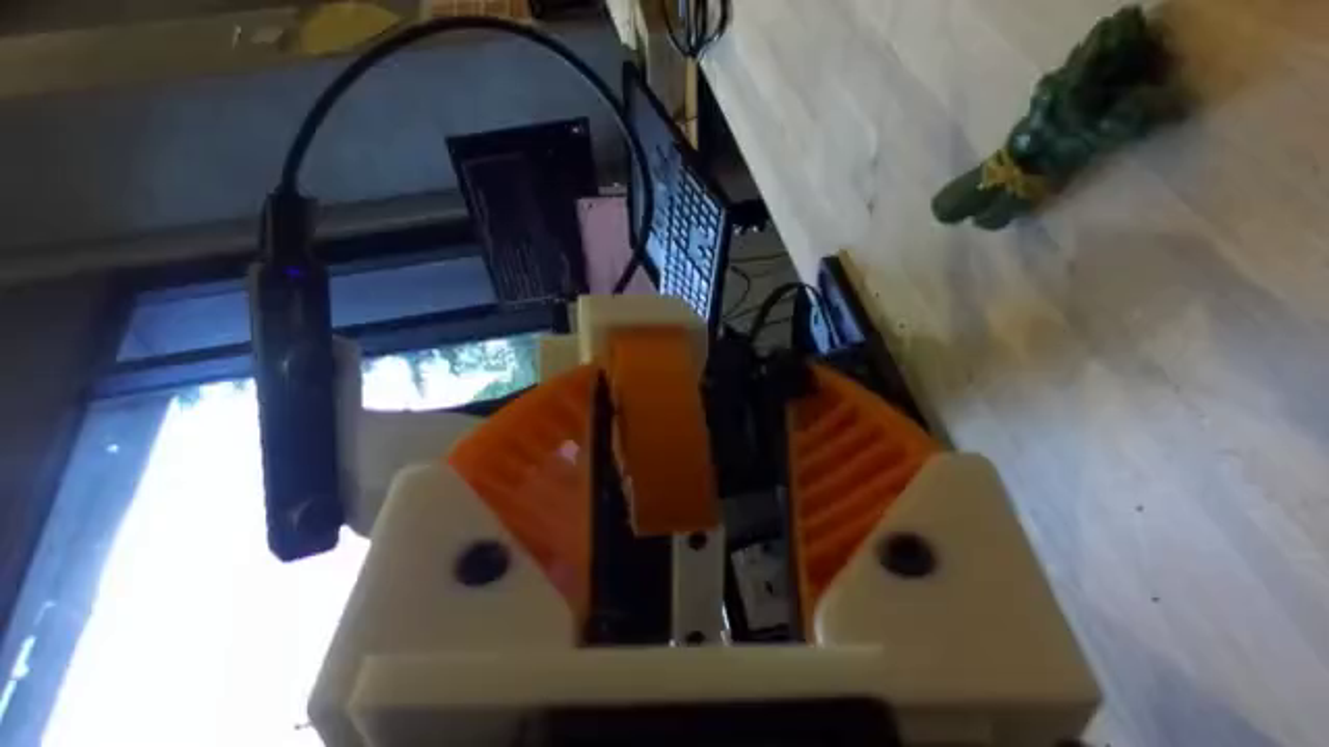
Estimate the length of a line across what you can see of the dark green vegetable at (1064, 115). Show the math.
True size ≈ 9.4 cm
Endpoints: (930, 202), (1166, 51)
Size in the image = √((1166 - 930)² + (202 - 51)²) = 280 px
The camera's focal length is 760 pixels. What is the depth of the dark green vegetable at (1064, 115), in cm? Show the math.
Depth = focal length · true size / size in the image = 760 · 9.4 / 280 = 25.5 cm
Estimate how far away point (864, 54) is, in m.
0.44
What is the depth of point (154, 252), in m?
3.90
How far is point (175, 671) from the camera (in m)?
3.06
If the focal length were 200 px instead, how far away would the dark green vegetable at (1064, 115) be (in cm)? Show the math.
Depth = focal length · true size / size in the image = 200 · 9.4 / 280 = 6.7 cm
